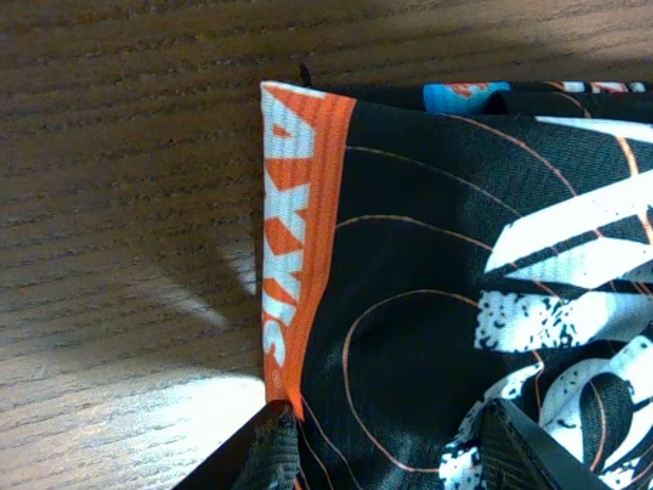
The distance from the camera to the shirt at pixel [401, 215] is eight centimetres.
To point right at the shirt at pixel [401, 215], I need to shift zero centimetres to the right and four centimetres up.
